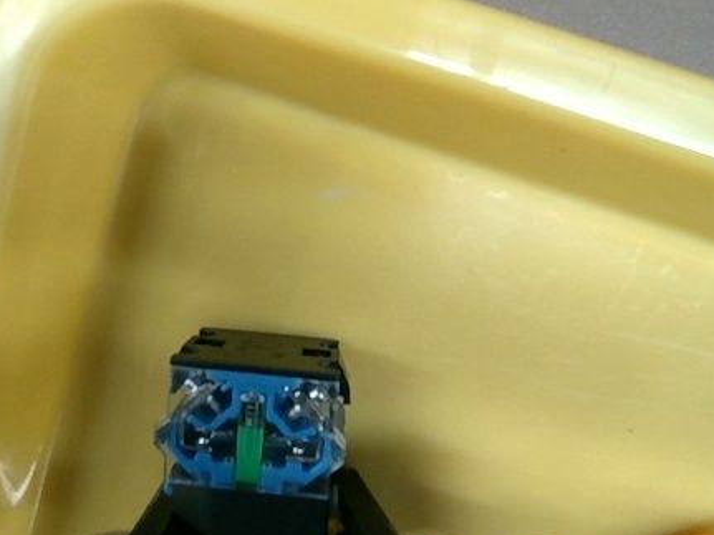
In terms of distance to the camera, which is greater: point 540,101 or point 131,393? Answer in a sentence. Between point 131,393 and point 540,101, the one that lies farther from the camera is point 131,393.
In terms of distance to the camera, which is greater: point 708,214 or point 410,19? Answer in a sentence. Between point 410,19 and point 708,214, the one that lies farther from the camera is point 708,214.
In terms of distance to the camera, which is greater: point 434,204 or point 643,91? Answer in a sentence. Between point 643,91 and point 434,204, the one that lies farther from the camera is point 434,204.
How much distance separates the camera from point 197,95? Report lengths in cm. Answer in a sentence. From the lens, point 197,95 is about 13.8 centimeters away.
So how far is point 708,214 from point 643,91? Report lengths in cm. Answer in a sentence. The segment joining point 708,214 and point 643,91 has a length of 3.6 centimeters.
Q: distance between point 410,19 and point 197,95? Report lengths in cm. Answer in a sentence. Going straight from point 410,19 to point 197,95 covers 5.3 centimeters.
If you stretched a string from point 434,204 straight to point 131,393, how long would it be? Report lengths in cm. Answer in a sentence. In the real scene, point 434,204 and point 131,393 are separated by 8.4 centimeters, point to point.
